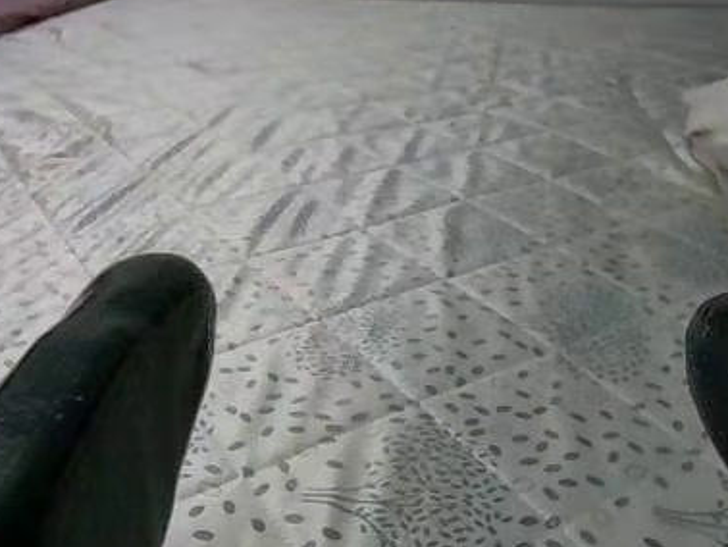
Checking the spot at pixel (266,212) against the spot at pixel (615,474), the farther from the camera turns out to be the spot at pixel (266,212).
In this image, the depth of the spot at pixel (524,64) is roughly 39.7in.
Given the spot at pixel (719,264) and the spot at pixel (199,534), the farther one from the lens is the spot at pixel (719,264).
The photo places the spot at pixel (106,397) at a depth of 2.8in.
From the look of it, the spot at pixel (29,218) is 24.3in from the camera.
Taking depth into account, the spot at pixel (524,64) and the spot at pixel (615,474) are 29.7in apart.
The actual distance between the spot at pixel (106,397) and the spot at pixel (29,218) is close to 23.5in.
